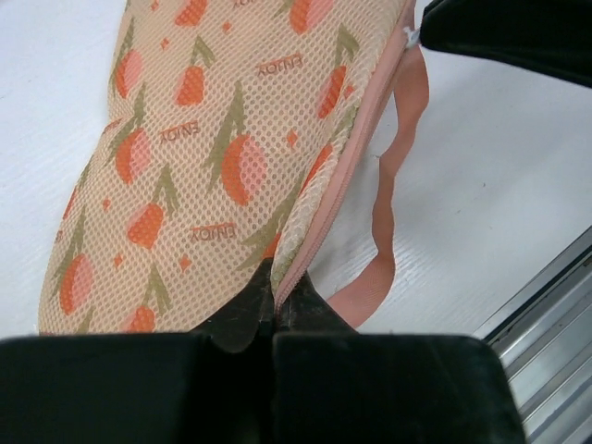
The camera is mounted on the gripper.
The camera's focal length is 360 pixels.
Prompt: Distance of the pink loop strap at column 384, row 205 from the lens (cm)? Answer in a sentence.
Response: From the lens, the pink loop strap at column 384, row 205 is about 25.5 cm away.

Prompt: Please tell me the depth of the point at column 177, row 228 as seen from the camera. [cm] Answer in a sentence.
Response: The distance between the lens and the point at column 177, row 228 is 18.1 cm.

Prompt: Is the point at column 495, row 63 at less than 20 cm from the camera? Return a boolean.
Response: False

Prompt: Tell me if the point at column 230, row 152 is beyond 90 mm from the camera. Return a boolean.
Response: True

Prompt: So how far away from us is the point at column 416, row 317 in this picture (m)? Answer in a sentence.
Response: The z-distance from the camera to the point at column 416, row 317 is 0.252 m.

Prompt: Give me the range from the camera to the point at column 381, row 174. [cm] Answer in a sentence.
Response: Seen from the camera, the point at column 381, row 174 lies at a depth of 25.7 cm.

